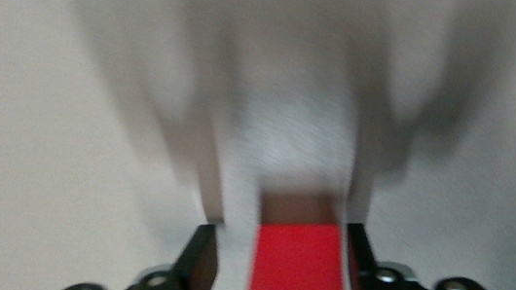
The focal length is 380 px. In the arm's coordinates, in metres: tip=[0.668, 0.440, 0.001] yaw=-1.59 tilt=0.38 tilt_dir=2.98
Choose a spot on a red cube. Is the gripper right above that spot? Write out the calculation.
Red cube: pixel (296, 263)
Spot straight below the gripper: (281, 240)
Error right in the image: about 0.009 m
Error up in the image: about 0.012 m (as if seen from straight overhead; perspective puts the point's pixel below the landing spot)
Image right, in the arm's axes = (cos(yaw), sin(yaw)) = (cos(-1.59), sin(-1.59)) = (-0.019, -1.000)
Image up, in the arm's axes = (-sin(yaw), cos(yaw)) = (1.000, -0.019)
Move = error right * image right + error up * image up = 0.009 * (-0.019, -1.000) + 0.012 * (1.000, -0.019) = (0.012, -0.009) m
Goal = tip + move = (0.668, 0.440) + (0.012, -0.009) = (0.680, 0.431) m
Length of the move = sqrt(0.012^2 + (-0.009)^2) = 0.015 m
Lined up (within 0.02 m)? 0.015 < 0.02, so yes
